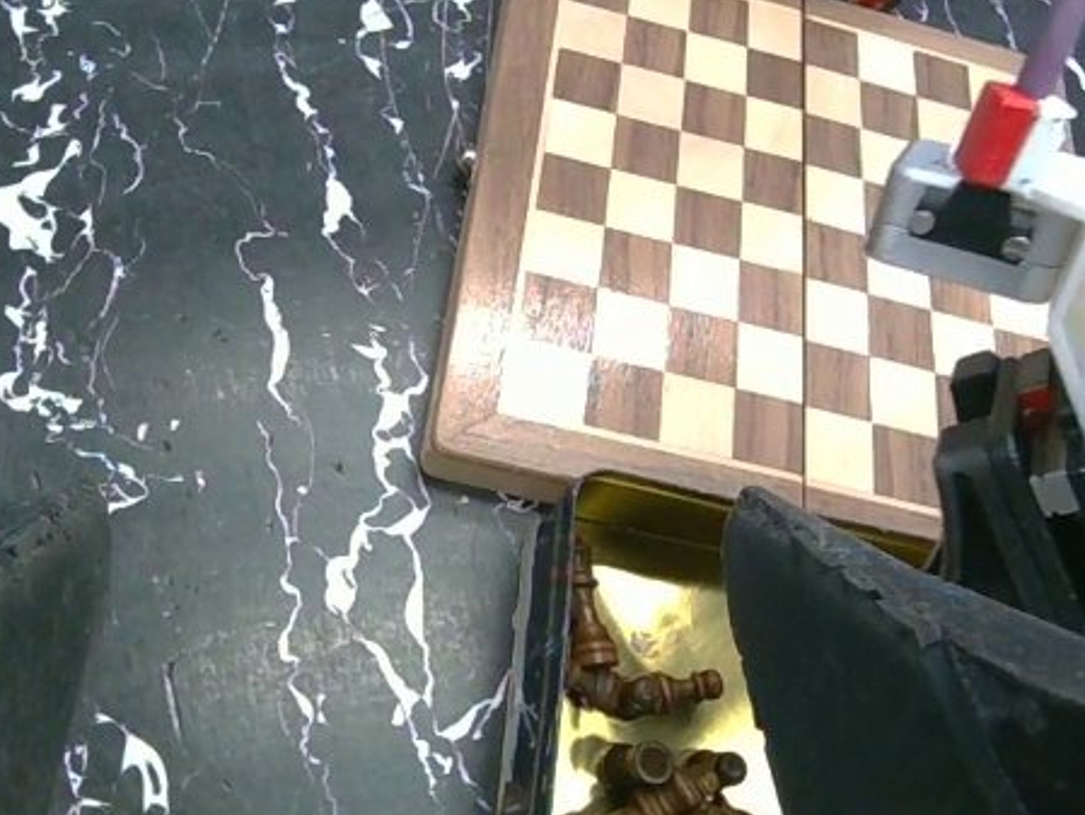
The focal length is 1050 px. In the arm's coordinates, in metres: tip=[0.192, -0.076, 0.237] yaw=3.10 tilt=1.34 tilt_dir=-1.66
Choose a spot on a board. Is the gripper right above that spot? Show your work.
Board: at (687, 347)
Spot straight below the gripper: (288, 728)
Gap right in the picture ≈ 0.146 m
Gap up in the picture ≈ 0.145 m
Picture right, in the arm's axes = (cos(yaw), sin(yaw)) = (cos(3.10), sin(3.10)) = (-0.999, 0.042)
Picture up, in the arm's axes = (-sin(yaw), cos(yaw)) = (-0.042, -0.999)
Move = gap right × picture right + gap up × picture up = 0.146 × (-0.999, 0.042) + 0.145 × (-0.042, -0.999) = (-0.152, -0.139) m
Goal = tip + move = (0.192, -0.076) + (-0.152, -0.139) = (0.040, -0.215) m
Length of the move = √((-0.152)² + (-0.139)²) = 0.206 m
Lined up (within 0.02 m)? 0.206 ≥ 0.02, so no
